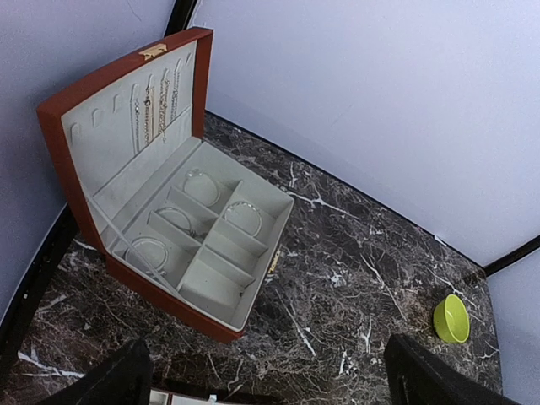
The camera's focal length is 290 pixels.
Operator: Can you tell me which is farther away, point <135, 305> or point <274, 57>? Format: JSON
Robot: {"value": "point <274, 57>"}
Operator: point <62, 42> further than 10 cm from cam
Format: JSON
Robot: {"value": true}
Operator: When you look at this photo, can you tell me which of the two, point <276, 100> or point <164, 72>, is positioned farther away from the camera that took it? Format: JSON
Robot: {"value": "point <276, 100>"}
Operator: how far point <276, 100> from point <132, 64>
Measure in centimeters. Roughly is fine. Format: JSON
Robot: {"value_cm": 38}
